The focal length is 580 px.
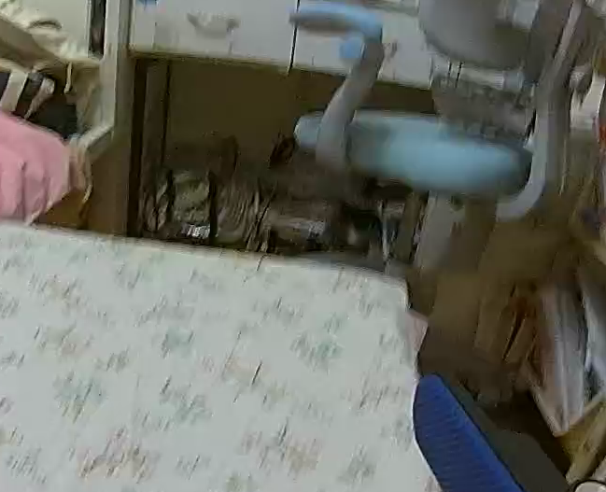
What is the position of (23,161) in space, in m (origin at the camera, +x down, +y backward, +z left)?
(-0.127, -0.785, 0.416)

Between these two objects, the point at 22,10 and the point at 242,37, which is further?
the point at 242,37

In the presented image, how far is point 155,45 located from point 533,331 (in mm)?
1090

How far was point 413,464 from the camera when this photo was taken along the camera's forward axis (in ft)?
1.270

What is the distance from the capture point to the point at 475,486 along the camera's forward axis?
0.090 metres

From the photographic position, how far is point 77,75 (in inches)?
46.86

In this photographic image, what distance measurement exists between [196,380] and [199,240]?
4.196ft

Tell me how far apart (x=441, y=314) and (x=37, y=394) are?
0.951 meters

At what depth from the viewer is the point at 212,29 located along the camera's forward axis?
1323 millimetres

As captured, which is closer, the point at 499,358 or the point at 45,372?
the point at 45,372

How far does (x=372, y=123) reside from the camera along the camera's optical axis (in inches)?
35.01

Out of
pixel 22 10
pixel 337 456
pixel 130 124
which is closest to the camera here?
pixel 337 456

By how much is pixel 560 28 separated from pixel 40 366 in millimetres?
778

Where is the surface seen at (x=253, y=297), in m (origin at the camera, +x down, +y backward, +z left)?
(0.052, -0.587, 0.050)

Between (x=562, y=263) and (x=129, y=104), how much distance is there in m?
1.124

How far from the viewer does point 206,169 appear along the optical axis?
5.934 feet

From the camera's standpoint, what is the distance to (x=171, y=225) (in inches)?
66.54

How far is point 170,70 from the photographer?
1.833 meters

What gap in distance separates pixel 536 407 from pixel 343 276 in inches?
29.93

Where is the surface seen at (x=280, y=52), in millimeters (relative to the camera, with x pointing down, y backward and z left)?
(-471, -1356, 44)

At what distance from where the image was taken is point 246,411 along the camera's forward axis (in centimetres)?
42.2

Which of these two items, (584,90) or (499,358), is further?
(499,358)

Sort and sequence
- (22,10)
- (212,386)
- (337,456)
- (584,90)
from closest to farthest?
(337,456) → (212,386) → (584,90) → (22,10)
